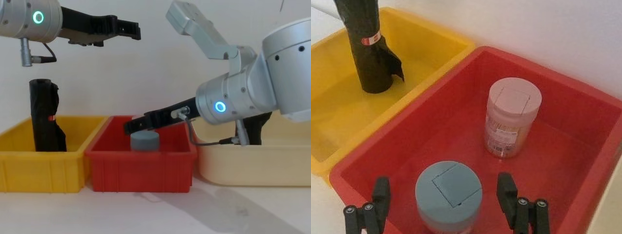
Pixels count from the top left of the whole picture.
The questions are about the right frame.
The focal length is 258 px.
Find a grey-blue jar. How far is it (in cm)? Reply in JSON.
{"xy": [448, 206], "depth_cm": 17.9}
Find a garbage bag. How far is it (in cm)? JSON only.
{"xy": [368, 42], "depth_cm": 30.5}
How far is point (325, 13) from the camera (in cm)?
52.9
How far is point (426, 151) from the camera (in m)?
0.31
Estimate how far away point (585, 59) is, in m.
0.28
